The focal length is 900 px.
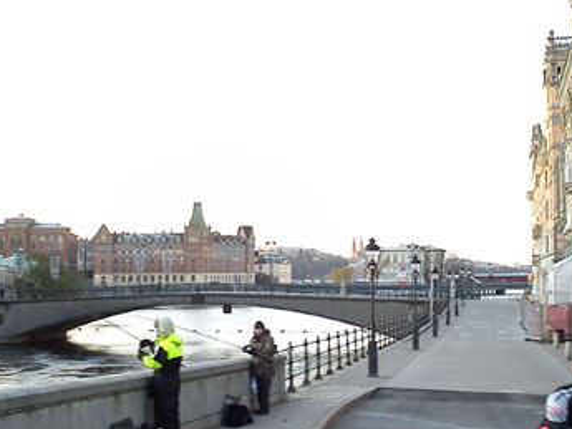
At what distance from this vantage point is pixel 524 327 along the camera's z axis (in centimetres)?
4884

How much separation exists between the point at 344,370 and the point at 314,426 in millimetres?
12068

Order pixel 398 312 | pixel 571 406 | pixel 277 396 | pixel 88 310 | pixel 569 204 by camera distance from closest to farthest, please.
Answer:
pixel 571 406 → pixel 277 396 → pixel 569 204 → pixel 398 312 → pixel 88 310

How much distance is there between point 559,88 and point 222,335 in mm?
34342

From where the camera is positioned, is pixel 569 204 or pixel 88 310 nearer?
pixel 569 204

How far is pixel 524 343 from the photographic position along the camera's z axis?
36286 mm

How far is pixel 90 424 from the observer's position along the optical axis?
8789 millimetres

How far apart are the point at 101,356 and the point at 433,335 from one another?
31684mm

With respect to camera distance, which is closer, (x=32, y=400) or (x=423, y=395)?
(x=32, y=400)

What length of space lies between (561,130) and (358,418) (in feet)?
176

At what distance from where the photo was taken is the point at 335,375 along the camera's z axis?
2285 centimetres

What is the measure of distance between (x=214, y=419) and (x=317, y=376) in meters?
9.40

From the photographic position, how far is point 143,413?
10.0 m

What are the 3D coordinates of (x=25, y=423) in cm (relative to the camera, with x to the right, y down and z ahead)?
(-226, 181, 760)

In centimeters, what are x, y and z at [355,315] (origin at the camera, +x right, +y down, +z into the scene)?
(507, 741, 6586)

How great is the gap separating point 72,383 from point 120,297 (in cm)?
6988

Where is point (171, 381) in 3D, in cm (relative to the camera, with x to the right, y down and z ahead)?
(-129, 188, 997)

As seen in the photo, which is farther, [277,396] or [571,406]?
[277,396]

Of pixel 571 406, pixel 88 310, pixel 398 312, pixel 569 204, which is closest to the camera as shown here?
pixel 571 406

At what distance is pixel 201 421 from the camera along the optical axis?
39.3 feet

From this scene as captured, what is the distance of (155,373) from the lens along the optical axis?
999 centimetres

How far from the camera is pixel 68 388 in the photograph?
8359 mm

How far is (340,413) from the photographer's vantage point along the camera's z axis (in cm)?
1475
